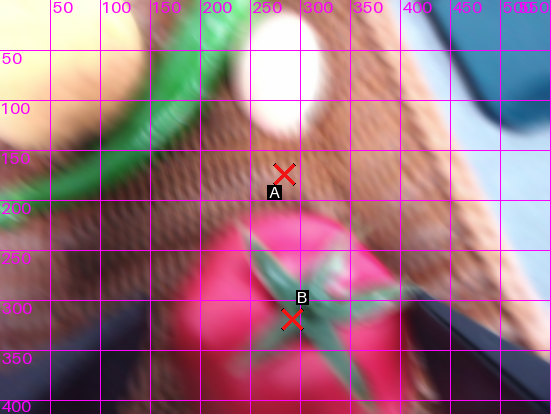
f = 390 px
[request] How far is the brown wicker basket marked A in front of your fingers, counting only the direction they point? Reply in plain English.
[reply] It's 0.092 m.
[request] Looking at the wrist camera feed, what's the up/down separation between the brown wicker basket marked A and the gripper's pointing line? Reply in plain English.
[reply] Offset is 0.016 m up.
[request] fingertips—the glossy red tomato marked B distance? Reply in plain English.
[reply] That's about 0.015 m.
